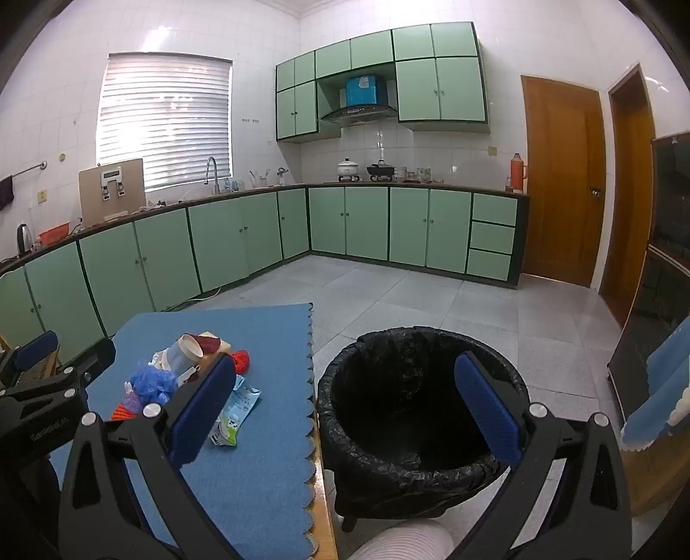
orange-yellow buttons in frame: no
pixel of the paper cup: (186, 351)
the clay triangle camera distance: not found
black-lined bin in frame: yes
